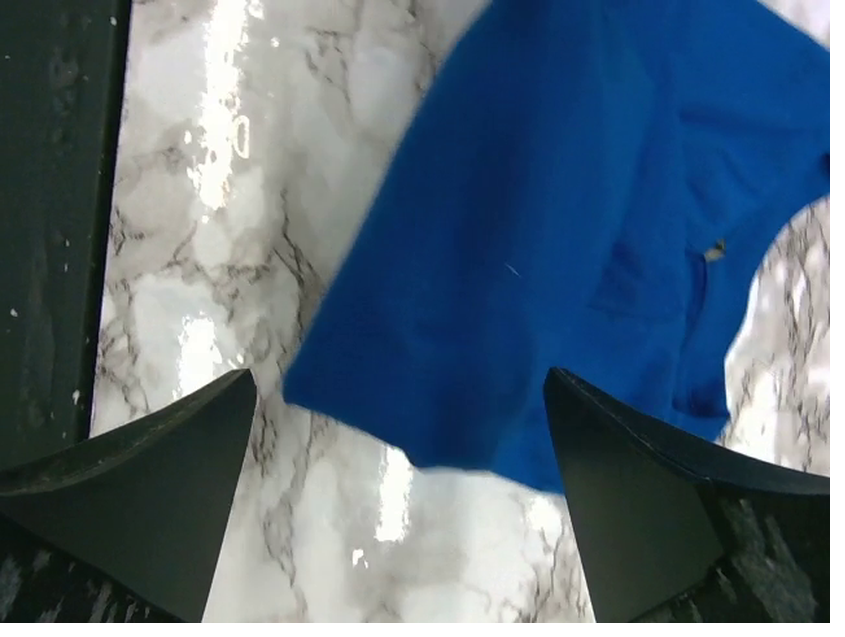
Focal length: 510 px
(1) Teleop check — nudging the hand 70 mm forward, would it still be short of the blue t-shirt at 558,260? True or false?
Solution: False.
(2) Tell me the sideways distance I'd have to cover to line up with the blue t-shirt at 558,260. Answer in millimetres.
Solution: 48 mm to the right.
